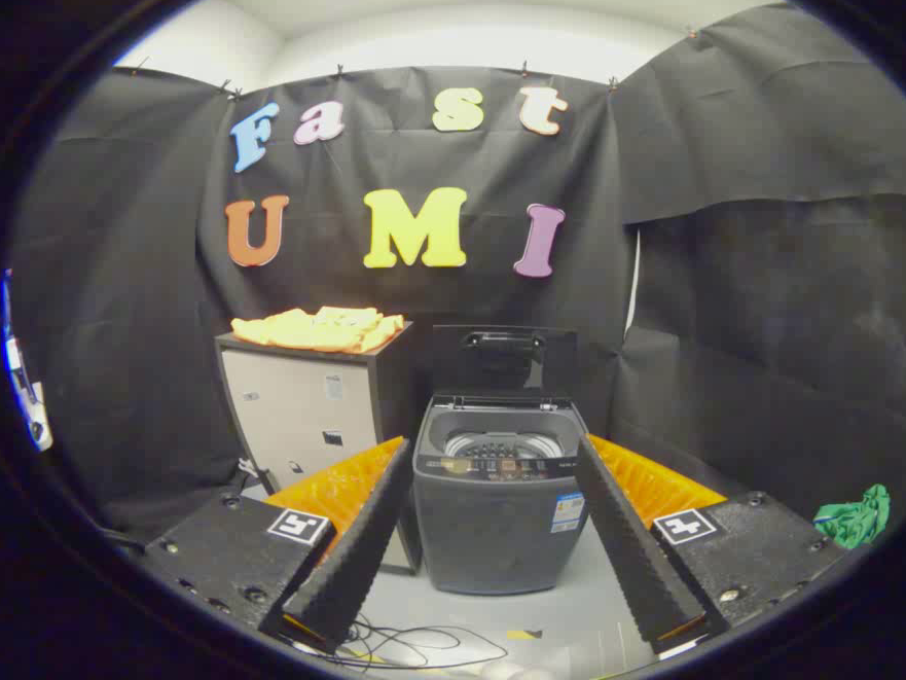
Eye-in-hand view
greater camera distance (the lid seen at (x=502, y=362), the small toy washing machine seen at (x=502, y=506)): The lid
